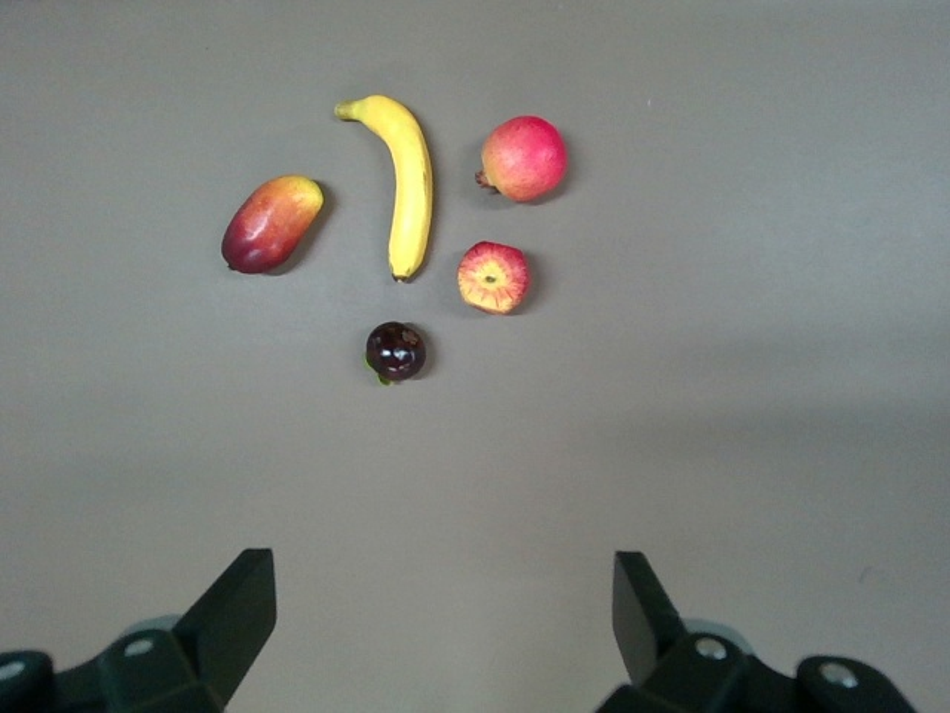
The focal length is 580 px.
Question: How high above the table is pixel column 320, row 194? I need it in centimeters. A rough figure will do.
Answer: About 3cm.

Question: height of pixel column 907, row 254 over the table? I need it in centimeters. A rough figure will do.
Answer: About 0cm.

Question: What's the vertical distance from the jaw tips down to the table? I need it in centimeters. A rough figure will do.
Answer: About 45cm.

